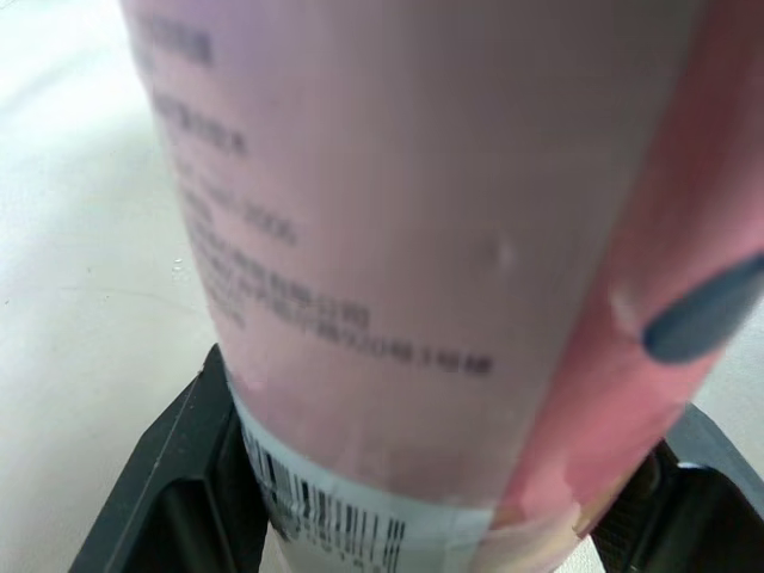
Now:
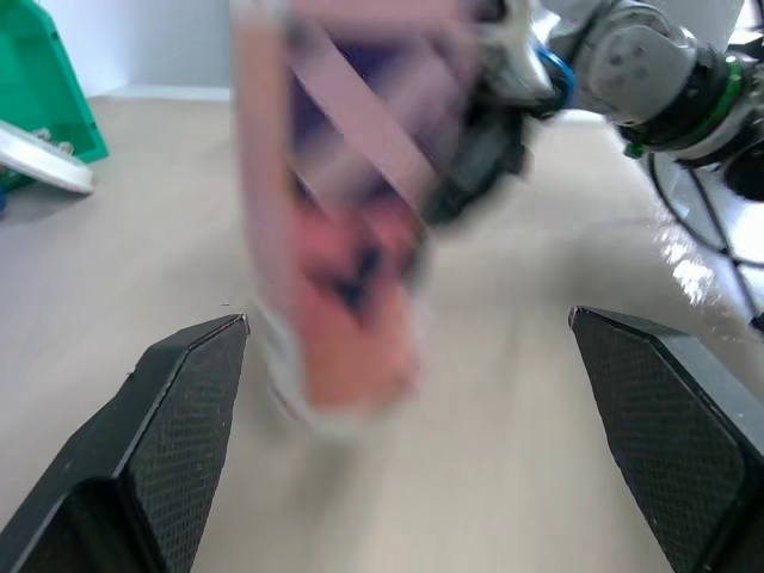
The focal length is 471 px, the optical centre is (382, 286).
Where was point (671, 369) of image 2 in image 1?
on the gripper
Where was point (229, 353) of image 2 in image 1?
on the gripper
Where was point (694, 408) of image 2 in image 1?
on the gripper
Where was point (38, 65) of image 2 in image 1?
out of view
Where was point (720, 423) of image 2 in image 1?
on the gripper
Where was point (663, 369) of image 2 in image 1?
on the gripper
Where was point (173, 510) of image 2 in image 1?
on the gripper
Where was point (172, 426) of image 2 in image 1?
on the gripper
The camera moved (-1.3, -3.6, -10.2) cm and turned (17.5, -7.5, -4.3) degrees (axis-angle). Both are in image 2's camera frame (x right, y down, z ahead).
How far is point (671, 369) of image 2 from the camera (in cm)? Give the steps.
Same point in image 1: it moves with the camera, so can't triangulate
Depth by eye: about 7.0 cm
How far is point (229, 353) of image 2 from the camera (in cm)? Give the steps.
Same point in image 1: it moves with the camera, so can't triangulate
Depth by eye: about 9.2 cm
